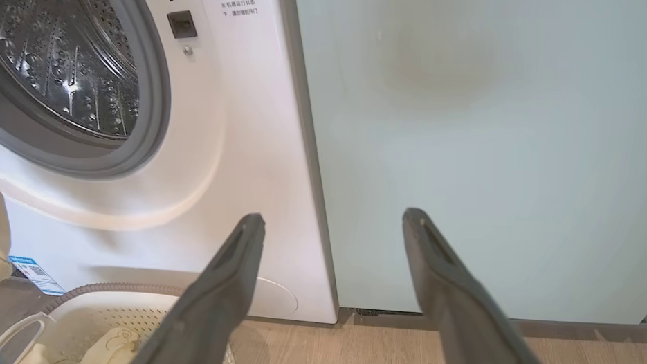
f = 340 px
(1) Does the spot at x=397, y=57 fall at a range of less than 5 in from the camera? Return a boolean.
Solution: False
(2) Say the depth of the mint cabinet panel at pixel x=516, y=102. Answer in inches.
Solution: 10.9
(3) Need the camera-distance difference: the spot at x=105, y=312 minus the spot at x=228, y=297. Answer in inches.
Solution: 18.1
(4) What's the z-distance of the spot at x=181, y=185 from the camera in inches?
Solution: 17.0
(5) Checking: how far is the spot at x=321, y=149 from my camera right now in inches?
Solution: 13.4
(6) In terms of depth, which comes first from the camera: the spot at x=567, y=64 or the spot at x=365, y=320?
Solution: spot at x=567, y=64
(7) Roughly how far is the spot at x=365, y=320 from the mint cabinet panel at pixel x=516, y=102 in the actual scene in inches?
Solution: 17.3
